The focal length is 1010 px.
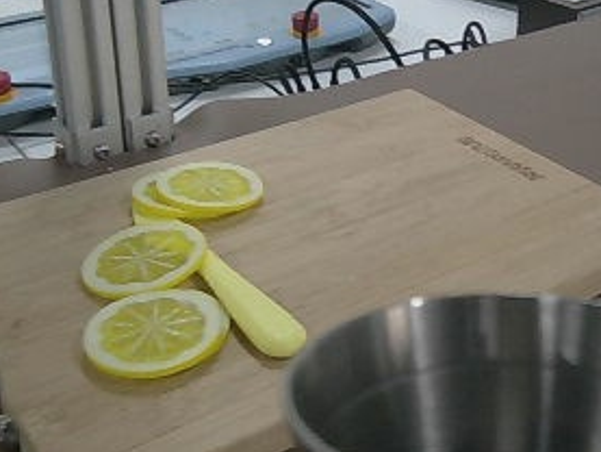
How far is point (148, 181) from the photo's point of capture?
0.56 metres

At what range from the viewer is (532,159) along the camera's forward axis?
0.59 meters

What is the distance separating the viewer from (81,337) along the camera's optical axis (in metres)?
0.46

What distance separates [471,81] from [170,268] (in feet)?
1.12

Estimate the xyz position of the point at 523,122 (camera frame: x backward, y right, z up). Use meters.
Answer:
(-0.673, 0.152, 0.070)

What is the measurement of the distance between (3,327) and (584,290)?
268mm

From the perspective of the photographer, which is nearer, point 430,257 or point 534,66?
point 430,257

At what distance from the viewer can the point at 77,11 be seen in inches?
23.06

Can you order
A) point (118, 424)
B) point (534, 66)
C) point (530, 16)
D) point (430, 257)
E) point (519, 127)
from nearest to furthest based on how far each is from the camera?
1. point (118, 424)
2. point (430, 257)
3. point (519, 127)
4. point (534, 66)
5. point (530, 16)

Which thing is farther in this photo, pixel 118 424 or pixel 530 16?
pixel 530 16

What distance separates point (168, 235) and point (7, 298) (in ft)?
0.26

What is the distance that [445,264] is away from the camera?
1.617 feet

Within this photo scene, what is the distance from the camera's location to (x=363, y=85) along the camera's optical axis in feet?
2.40

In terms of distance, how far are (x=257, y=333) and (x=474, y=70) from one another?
39.0 cm

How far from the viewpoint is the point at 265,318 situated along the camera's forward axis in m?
0.45

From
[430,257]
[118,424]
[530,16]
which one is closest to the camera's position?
[118,424]

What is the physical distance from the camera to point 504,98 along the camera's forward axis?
70.7 cm

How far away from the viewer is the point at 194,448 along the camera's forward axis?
0.39 meters

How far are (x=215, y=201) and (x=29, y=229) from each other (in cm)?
9.5

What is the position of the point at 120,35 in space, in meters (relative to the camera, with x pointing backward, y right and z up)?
(-0.601, -0.105, 0.112)

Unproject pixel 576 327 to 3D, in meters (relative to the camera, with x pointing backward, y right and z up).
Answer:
(-0.216, 0.060, -0.022)

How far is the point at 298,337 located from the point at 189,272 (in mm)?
71

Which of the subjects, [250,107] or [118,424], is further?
[250,107]
